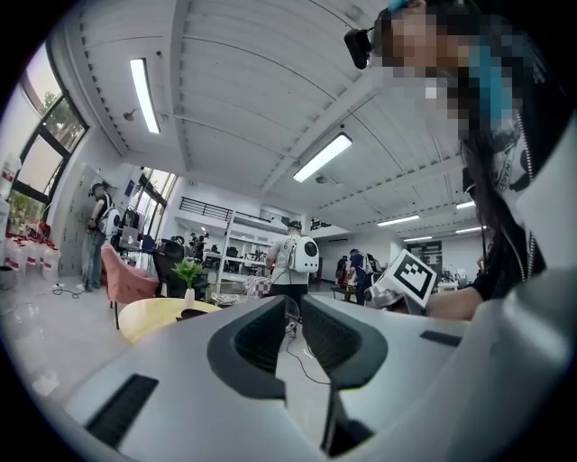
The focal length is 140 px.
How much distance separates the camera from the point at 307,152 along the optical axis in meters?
2.081

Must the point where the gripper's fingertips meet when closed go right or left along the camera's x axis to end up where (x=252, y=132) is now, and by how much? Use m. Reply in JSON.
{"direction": "left", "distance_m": 0.589}

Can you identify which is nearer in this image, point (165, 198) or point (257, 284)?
point (257, 284)

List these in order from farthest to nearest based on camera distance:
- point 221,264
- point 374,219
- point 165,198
point 165,198 > point 374,219 > point 221,264

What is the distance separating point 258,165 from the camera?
2.630m

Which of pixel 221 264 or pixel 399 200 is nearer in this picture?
pixel 221 264

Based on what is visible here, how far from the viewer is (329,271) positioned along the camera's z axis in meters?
6.255

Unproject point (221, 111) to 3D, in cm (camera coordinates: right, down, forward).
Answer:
(-96.6, -167.3, 142.3)

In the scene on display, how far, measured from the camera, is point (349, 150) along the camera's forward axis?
1931mm

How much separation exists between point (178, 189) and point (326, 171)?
26.186 ft

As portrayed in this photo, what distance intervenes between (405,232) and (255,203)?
804.2 centimetres

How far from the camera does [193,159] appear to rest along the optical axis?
7.998ft

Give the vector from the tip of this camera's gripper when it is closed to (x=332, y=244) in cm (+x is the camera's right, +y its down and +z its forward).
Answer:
(205.0, 65.6, 638.3)

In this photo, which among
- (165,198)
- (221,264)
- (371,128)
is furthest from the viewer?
(165,198)

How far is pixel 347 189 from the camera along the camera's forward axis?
2947 mm

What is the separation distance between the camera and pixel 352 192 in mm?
3015

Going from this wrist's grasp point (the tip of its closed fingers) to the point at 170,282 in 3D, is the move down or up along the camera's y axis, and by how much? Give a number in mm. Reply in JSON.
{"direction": "down", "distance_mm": 545}

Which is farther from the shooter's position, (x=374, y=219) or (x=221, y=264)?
(x=374, y=219)

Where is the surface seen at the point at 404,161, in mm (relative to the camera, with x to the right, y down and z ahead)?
(1995, -1218, 1815)

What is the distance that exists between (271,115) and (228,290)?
326.4 centimetres

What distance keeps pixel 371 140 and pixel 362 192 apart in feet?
4.889

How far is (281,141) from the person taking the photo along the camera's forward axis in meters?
1.960

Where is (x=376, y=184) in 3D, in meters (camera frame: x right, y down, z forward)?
(1.903, -1.019, 2.637)

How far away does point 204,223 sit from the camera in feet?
23.709

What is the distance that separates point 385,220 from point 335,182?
2.965 meters

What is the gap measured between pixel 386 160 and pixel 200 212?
28.646 ft

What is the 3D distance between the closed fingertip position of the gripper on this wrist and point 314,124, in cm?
211.2
